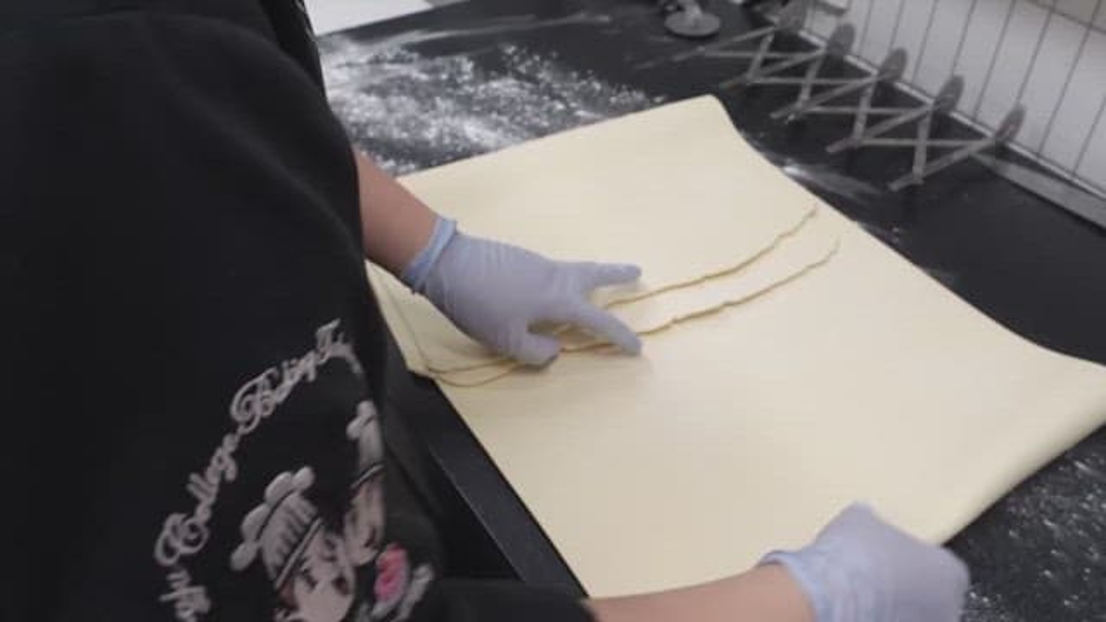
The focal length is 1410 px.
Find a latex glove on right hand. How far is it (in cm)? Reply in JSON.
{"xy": [515, 292], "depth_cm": 100.7}
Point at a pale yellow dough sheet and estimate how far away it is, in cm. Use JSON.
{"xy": [628, 311], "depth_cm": 105.5}
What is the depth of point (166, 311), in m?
0.65
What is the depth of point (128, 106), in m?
0.63
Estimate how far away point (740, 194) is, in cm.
115.7
